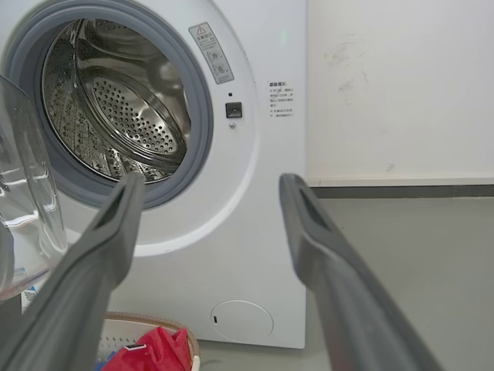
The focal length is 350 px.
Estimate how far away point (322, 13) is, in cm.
93.7
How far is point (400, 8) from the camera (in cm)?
88.6
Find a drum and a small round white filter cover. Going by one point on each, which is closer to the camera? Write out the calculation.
Drum: pixel (118, 105), depth ≈ 91.7 cm
Small round white filter cover: pixel (241, 320), depth ≈ 63.6 cm
Depths: 63.6 < 91.7
Answer: small round white filter cover
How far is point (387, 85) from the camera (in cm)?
97.8
